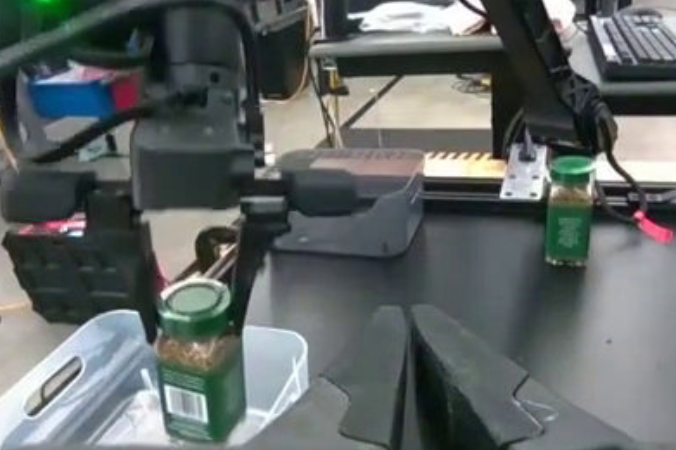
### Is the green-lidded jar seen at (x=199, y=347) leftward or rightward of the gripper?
left

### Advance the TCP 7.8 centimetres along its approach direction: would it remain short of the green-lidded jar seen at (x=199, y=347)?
yes

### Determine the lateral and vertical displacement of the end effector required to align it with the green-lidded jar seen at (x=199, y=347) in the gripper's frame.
10.3 centimetres left, then 12.3 centimetres down

